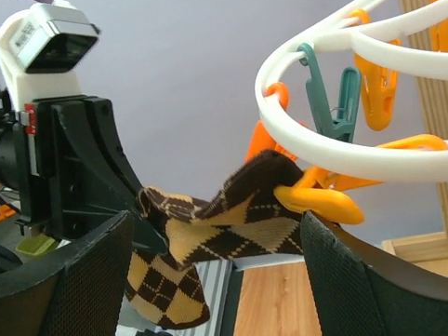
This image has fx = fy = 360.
[request] Is an orange plastic clip visible? True or false?
[reply] true
